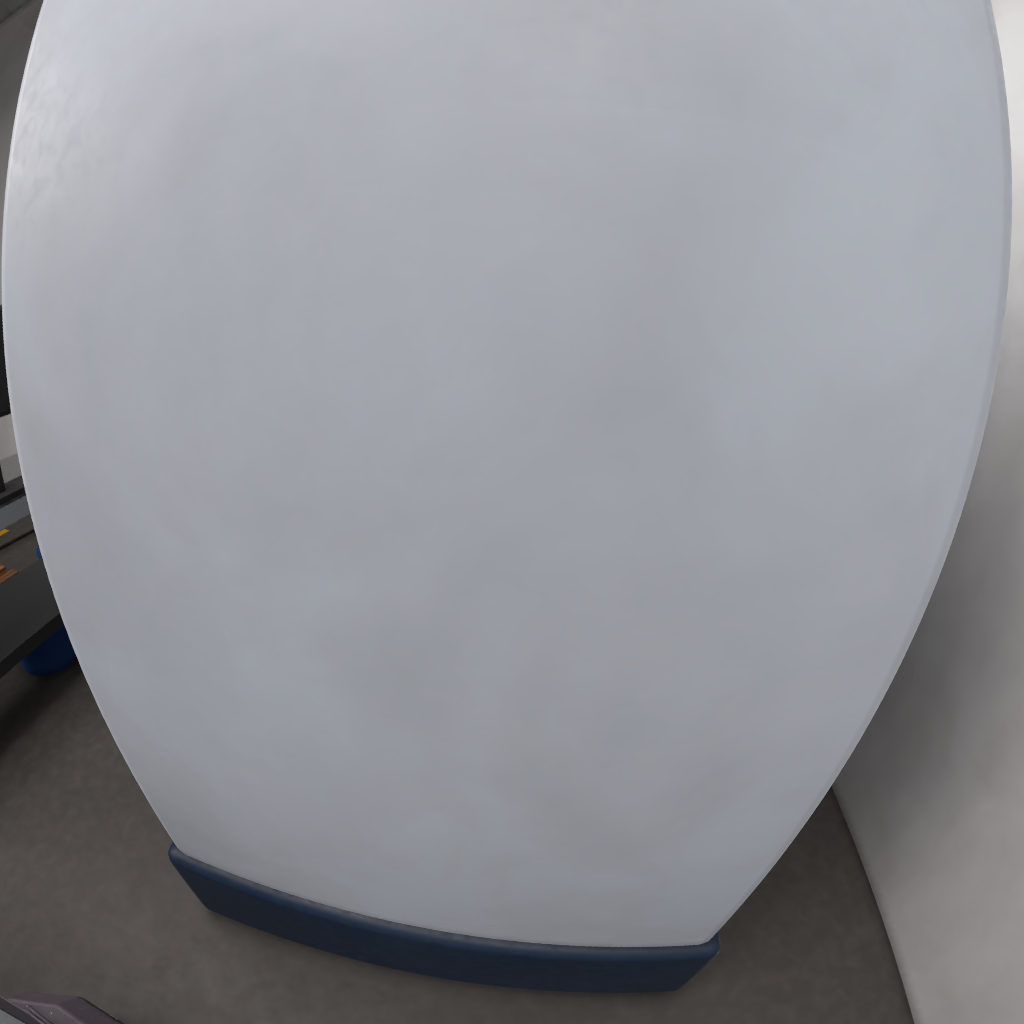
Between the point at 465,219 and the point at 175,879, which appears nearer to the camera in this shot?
the point at 465,219

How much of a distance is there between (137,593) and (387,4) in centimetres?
63.7

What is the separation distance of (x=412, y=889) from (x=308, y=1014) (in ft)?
1.748

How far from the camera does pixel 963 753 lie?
806mm

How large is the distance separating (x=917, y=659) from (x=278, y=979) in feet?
5.701

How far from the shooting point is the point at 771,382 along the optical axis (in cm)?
35.3

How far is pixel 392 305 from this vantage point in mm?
361

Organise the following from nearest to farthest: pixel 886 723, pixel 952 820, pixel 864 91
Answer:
pixel 864 91, pixel 952 820, pixel 886 723

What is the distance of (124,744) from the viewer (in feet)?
2.074

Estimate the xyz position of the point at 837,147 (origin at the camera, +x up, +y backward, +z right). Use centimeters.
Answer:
(27.4, -27.5, 24.5)

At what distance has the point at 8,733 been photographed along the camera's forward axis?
1.112 metres

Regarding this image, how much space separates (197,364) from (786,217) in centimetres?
48.9

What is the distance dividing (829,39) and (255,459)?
0.599m

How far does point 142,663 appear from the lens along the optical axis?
0.543 m

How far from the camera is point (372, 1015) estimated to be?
711 mm

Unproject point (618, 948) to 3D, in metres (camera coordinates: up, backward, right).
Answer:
(-0.788, -0.707, 0.192)

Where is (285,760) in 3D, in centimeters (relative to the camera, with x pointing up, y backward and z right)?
(-31.3, -57.0, -28.5)

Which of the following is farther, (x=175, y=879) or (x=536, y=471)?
(x=175, y=879)

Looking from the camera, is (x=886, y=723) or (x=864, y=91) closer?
(x=864, y=91)

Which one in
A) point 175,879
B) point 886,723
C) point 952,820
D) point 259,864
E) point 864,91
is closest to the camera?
point 864,91

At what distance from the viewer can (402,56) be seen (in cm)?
28.4

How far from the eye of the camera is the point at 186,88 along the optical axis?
29.2 cm

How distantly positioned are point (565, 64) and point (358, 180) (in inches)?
6.90
